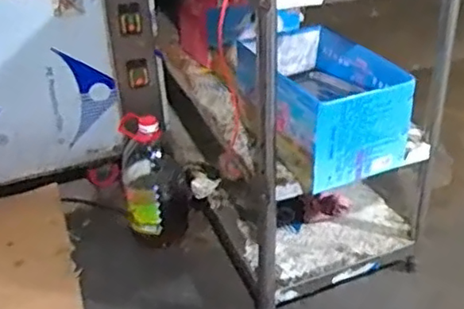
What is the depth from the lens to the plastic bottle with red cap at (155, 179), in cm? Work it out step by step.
Opposite edges: (146, 114), (164, 245)
Physical span parallel to the image plane ≈ 34.4 cm
Apparent span = √((164 − 146)² + (245 − 114)²) = 132 px
Focal length ≈ 600 px
Depth = focal length × physical span / apparent span = 600 × 34.4 / 132 = 156.4 cm
